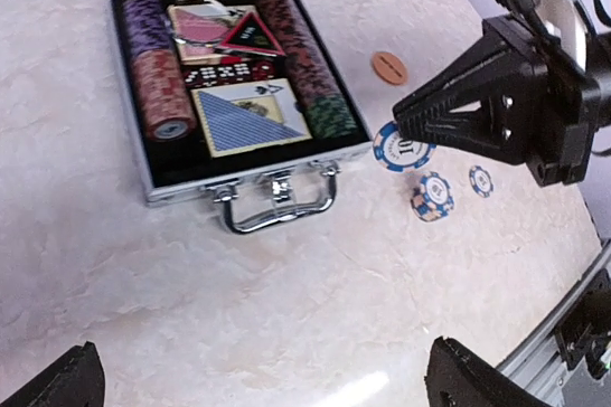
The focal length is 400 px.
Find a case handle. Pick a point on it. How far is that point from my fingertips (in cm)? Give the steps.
Where the fingertips would meet: pixel (263, 368), depth ~ 9.4 cm
Case handle: pixel (285, 211), depth ~ 31.7 cm
Ahead = object depth - fingertip depth = 31.7 - 9.4 = 22.3 cm
Right of the fingertips ~ 2.0 cm
Down from the fingertips ~ -2.0 cm
Total distance = sqrt(ahead**2 + right**2 + down**2) = sqrt(22.3**2 + 2.0**2 + (-2.0)**2) = 22.5 cm
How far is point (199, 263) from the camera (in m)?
0.29
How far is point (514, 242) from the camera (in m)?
0.40
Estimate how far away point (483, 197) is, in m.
0.41
